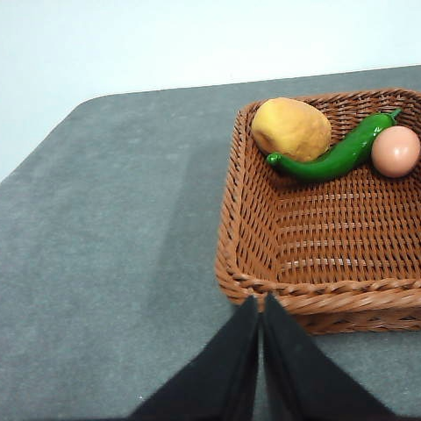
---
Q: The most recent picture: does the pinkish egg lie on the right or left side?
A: right
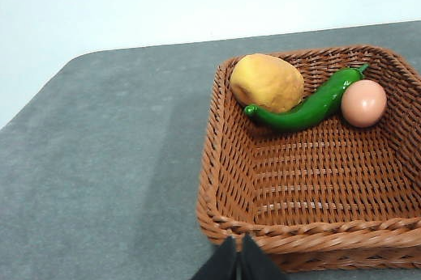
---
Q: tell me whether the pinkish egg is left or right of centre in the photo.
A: right
